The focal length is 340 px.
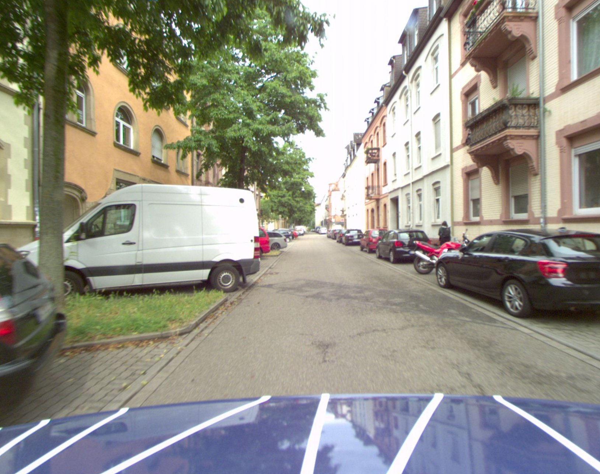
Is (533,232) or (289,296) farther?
(533,232)

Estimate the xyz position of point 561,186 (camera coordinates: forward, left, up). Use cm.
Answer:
(815, -681, 130)

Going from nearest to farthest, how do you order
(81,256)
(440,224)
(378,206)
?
(81,256) < (440,224) < (378,206)

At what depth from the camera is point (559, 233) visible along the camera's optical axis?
326 inches

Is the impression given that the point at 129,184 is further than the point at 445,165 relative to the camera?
Yes

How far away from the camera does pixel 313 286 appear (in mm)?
9911

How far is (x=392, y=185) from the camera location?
84.3ft

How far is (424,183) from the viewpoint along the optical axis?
1836 centimetres

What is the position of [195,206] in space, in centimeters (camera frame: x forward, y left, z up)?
(819, 244, 73)

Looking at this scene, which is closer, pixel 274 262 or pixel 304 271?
pixel 304 271

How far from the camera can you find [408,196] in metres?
22.2

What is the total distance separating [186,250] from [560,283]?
719 cm

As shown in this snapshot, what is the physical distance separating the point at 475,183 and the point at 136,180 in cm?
1550

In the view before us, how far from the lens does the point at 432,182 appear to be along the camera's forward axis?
1701 cm

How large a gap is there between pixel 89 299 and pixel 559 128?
1179 cm

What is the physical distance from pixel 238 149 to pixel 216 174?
30.8ft

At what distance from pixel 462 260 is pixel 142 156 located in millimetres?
16215

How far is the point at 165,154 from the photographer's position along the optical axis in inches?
799

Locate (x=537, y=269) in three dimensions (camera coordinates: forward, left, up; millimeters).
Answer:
(4670, -3502, -476)

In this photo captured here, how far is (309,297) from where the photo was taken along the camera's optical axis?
818cm

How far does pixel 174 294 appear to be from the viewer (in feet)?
29.6

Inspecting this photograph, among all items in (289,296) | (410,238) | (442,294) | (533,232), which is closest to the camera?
(442,294)

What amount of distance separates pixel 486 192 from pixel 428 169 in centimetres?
620
